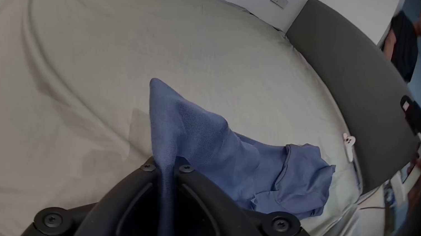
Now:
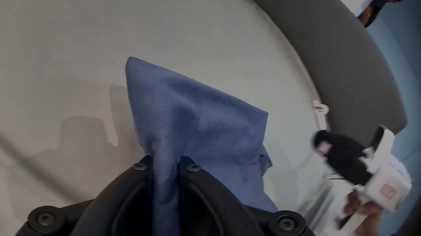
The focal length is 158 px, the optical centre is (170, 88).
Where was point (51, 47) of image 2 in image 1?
[157, 74]
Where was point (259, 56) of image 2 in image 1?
[295, 94]
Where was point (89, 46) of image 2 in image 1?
[184, 78]
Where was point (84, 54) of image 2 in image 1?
[182, 83]
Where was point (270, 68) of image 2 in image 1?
[305, 104]
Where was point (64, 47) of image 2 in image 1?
[167, 76]
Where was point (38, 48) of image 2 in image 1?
[147, 73]
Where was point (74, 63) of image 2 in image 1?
[176, 88]
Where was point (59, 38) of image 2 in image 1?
[162, 69]
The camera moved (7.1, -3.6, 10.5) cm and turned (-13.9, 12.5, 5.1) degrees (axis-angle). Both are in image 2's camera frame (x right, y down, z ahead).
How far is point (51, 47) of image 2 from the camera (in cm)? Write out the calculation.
Same point in image 1: (157, 74)
Lens distortion: too large to triangulate
Depth by eye ≈ 17.8 cm
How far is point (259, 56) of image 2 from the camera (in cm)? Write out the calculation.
Same point in image 1: (295, 94)
Lens distortion: too large to triangulate
Depth by eye ≈ 45.6 cm
